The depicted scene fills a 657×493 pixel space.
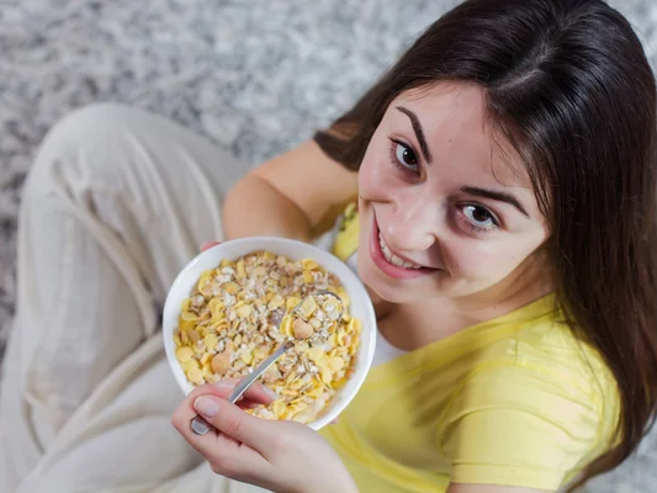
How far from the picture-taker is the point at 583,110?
0.55 m

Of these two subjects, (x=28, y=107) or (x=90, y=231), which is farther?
(x=28, y=107)

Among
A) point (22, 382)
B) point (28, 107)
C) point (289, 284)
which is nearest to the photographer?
point (289, 284)

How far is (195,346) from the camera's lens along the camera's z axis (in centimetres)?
65

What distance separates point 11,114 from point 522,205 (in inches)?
40.9

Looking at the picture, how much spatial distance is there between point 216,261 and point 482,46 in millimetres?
306

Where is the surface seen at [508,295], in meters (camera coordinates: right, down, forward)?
(0.17, 0.05, 0.72)

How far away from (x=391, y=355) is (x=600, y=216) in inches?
9.9

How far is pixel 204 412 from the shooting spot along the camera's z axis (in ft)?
1.86

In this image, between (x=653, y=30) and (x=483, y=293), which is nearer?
(x=483, y=293)

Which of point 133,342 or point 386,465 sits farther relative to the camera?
point 133,342

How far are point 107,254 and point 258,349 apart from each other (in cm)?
40

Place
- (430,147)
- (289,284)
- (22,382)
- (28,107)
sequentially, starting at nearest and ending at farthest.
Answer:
(430,147), (289,284), (22,382), (28,107)

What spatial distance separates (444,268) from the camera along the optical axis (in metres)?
0.61

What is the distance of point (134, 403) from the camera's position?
2.81 ft

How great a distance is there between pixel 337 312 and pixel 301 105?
0.73 meters

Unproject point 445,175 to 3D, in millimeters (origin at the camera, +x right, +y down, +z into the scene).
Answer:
(88, -53, 557)

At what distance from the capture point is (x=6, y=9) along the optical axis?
1.37 metres

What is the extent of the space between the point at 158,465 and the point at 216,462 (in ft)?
0.89

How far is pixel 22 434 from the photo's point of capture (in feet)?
3.14

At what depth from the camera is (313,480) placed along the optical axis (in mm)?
594

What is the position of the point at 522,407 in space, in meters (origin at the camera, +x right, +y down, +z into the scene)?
(0.17, 0.14, 0.64)

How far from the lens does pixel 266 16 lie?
1374 millimetres
